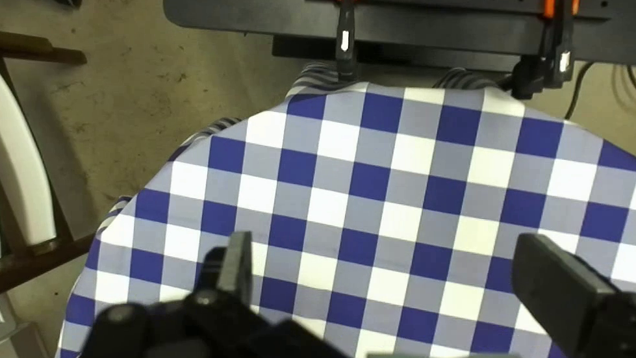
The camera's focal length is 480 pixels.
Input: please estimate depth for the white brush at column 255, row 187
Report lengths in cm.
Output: Not in the image
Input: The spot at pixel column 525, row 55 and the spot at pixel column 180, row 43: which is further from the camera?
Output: The spot at pixel column 180, row 43
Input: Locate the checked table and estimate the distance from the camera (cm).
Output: column 329, row 208, 58 centimeters
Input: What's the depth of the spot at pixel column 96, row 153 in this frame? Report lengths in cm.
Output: 142 centimeters
